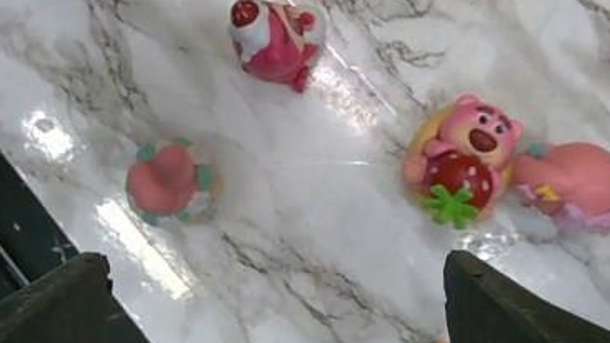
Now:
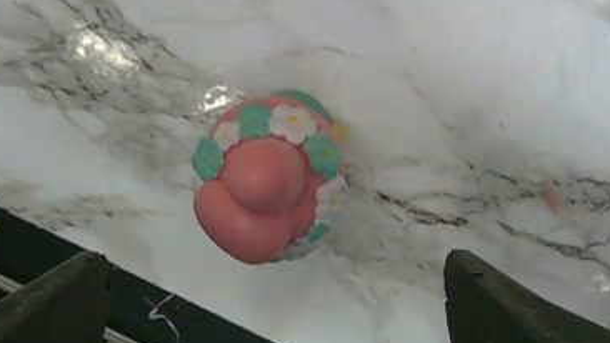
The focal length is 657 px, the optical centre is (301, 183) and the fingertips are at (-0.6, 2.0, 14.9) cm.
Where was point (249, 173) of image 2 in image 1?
[166, 157]
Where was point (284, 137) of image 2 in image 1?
[191, 156]
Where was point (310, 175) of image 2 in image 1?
[194, 182]
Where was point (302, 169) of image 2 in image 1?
[192, 176]
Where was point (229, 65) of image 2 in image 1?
[175, 127]
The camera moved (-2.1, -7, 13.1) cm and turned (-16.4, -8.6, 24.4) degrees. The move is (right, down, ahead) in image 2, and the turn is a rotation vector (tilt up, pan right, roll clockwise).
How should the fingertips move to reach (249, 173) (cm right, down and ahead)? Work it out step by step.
Same point in image 1: (166, 157)
Lens distortion: small
Without the rotation = (166, 157) rotated by (16.4, 8.6, -24.4) degrees = (222, 9)
Shift in y = 9 - 173 = -164 px
Pixels from centre = 9 - 183 = -174 px
Depth = (focal length × move down - pixels from centre × move ahead) / shift = (657 × (-7) - (-174) × 13.1) / (-164) = (-4599 - (-2279.4)) / (-164) = -2319.6 / (-164) = 14.1 cm
Right of the camera = (x - centre x) × depth / focal length = (249 - 301) × 14.1 / 657 = -1.1 cm
Down from the camera = (y - centre y) × depth / focal length = (173 - 183) × 14.1 / 657 = -0.2 cm
From the fingertips = (right, down, depth) - fingertips = (-1.1, -0.2, 14.1) - (-0.6, 2.0, 14.9) = (-0.5, -2.2, -0.8) cm
If I closed now, would that point be between the fingertips? no
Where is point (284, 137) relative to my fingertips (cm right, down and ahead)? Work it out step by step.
Same point in image 1: (191, 156)
Lens distortion: small
Without the rotation = (191, 156) rotated by (16.4, 8.6, -24.4) degrees = (244, -3)
Shift in y = -3 - 137 = -140 px
Pixels from centre = -3 - 183 = -186 px
Depth = (focal length × move down - pixels from centre × move ahead) / shift = (657 × (-7) - (-186) × 13.1) / (-140) = (-4599 - (-2436.6)) / (-140) = -2162.4 / (-140) = 15.4 cm
Right of the camera = (x - centre x) × depth / focal length = (284 - 301) × 15.4 / 657 = -0.4 cm
Down from the camera = (y - centre y) × depth / focal length = (137 - 183) × 15.4 / 657 = -1.1 cm
From the fingertips = (right, down, depth) - fingertips = (-0.4, -1.1, 15.4) - (-0.6, 2.0, 14.9) = (0.2, -3.1, 0.5) cm
If I closed now, would that point be between the fingertips? no
